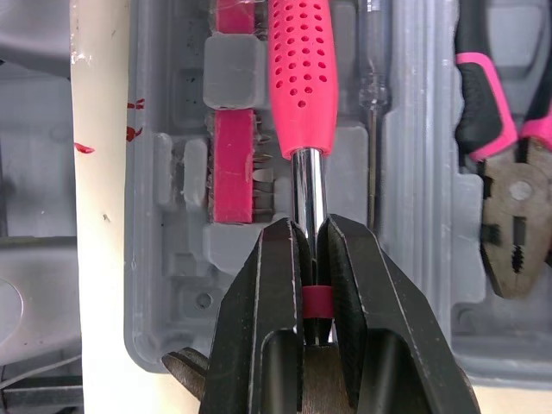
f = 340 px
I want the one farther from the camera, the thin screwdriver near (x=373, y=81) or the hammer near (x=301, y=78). thin screwdriver
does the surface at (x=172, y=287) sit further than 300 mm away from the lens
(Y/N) N
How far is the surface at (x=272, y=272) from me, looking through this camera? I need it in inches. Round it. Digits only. 3
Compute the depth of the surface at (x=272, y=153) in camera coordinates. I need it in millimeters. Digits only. 137
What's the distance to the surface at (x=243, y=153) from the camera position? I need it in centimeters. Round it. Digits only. 13
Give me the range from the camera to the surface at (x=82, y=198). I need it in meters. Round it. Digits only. 0.16
